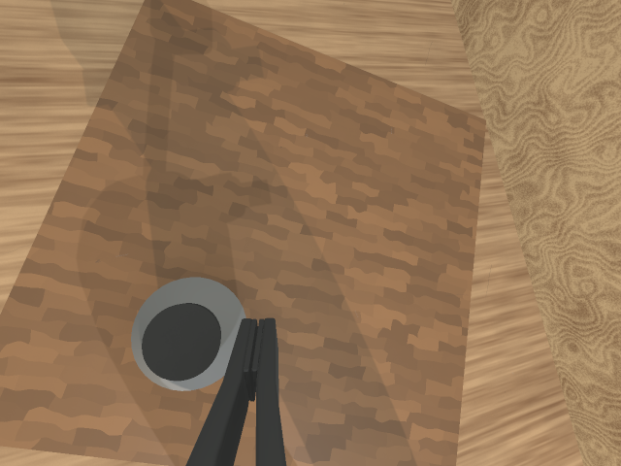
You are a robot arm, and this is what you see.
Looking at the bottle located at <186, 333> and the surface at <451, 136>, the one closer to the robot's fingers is the bottle located at <186, 333>.
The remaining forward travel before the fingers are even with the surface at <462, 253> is 0.165 meters.
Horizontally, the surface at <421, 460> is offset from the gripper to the right.
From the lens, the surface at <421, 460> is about 0.262 meters away.
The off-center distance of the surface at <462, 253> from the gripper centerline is 0.174 meters right.
